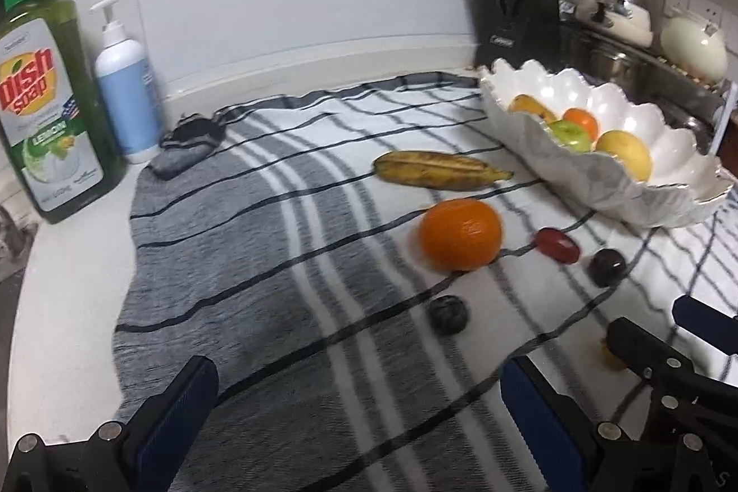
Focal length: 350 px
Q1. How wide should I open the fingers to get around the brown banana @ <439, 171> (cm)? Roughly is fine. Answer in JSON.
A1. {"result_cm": 3}

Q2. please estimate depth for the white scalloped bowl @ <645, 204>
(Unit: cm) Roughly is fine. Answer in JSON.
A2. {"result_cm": 18}

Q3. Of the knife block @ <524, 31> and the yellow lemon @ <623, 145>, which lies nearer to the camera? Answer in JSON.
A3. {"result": "yellow lemon"}

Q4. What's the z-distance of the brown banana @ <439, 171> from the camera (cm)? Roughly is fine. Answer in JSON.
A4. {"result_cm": 24}

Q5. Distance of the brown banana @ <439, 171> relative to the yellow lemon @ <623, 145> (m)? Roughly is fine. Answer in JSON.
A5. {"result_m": 0.17}

